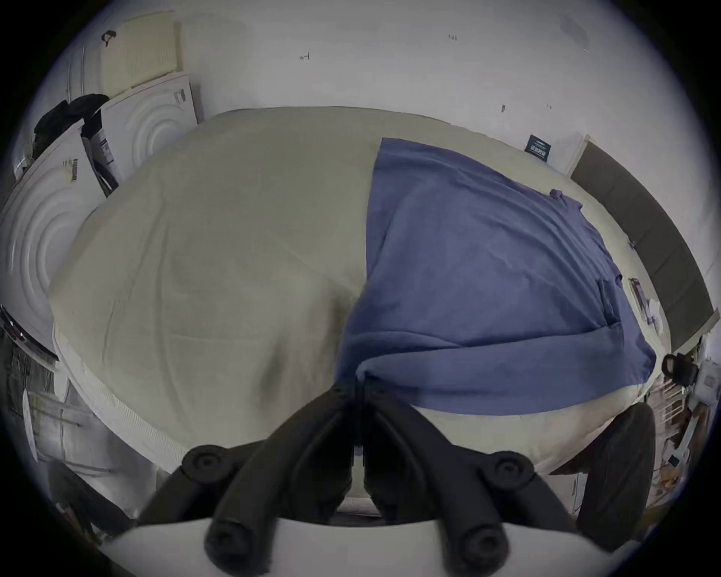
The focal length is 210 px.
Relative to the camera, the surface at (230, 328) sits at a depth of 15 cm.
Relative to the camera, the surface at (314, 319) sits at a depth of 17 cm.
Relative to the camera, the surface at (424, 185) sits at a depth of 26 cm.
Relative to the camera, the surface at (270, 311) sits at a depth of 16 cm.
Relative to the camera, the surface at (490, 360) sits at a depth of 16 cm.
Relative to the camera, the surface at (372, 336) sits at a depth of 16 cm.
